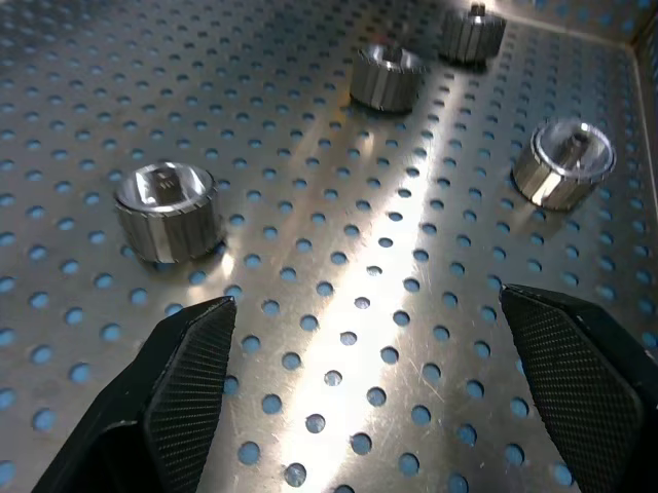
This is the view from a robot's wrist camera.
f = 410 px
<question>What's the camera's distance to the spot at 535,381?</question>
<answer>0.088m</answer>
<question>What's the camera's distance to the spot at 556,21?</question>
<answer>0.328m</answer>
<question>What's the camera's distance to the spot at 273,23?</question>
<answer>0.286m</answer>
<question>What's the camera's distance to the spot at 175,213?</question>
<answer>0.150m</answer>
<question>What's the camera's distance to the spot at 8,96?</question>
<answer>0.210m</answer>
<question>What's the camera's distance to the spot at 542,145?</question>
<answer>0.198m</answer>
